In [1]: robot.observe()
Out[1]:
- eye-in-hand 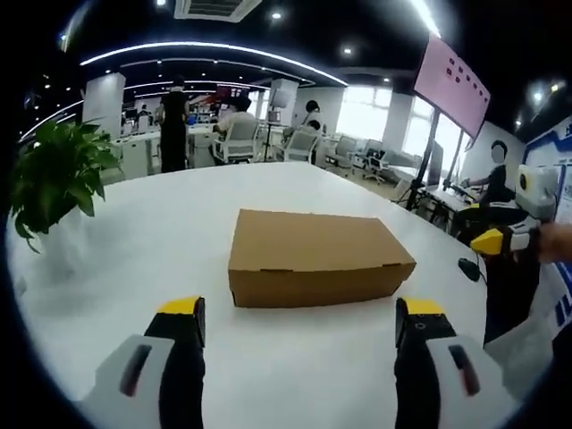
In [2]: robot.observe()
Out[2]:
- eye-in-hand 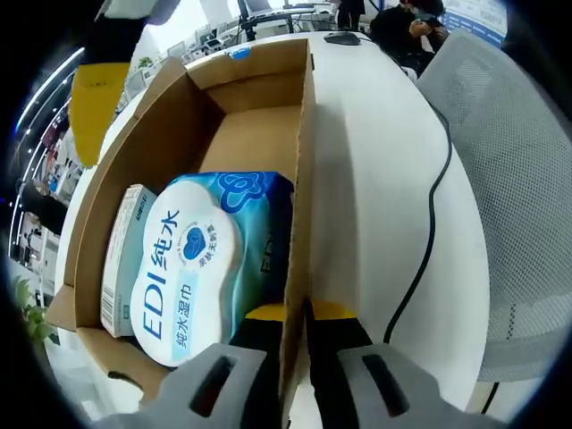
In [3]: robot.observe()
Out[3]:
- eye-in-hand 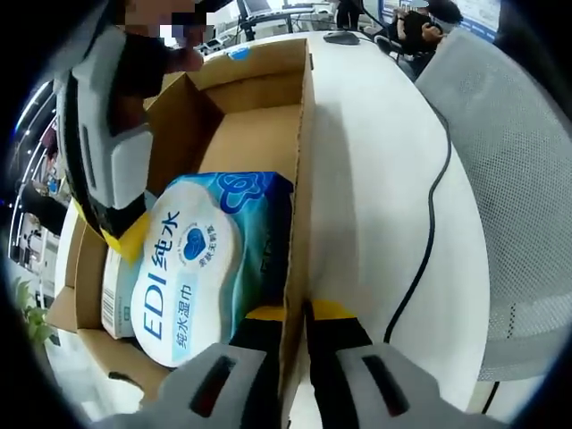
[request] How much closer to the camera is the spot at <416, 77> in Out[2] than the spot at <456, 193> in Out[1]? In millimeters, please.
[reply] 1007 millimetres
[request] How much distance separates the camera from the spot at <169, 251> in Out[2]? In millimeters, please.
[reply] about 81 millimetres
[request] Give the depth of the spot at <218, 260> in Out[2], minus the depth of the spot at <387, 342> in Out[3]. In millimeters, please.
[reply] -21 millimetres
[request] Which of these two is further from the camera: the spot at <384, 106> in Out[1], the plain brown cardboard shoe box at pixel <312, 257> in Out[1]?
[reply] the spot at <384, 106> in Out[1]
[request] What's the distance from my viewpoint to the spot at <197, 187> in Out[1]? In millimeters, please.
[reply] about 616 millimetres
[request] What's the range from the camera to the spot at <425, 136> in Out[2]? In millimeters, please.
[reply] about 165 millimetres
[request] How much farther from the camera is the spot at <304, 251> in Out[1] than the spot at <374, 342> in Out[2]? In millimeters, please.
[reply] 160 millimetres
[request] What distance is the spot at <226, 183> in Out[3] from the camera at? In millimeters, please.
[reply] about 105 millimetres
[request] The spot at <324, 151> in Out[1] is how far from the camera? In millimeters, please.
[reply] about 4202 millimetres
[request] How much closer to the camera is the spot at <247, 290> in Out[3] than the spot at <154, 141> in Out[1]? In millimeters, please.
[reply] 2138 millimetres
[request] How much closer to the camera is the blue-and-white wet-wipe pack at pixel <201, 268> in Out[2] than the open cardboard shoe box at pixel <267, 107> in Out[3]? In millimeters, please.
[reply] 135 millimetres
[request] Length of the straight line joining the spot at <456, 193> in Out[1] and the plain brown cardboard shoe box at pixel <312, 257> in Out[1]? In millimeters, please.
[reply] about 1732 millimetres
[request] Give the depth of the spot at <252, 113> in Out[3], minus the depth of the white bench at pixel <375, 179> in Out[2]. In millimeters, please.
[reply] 61 millimetres
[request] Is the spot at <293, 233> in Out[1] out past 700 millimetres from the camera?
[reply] no
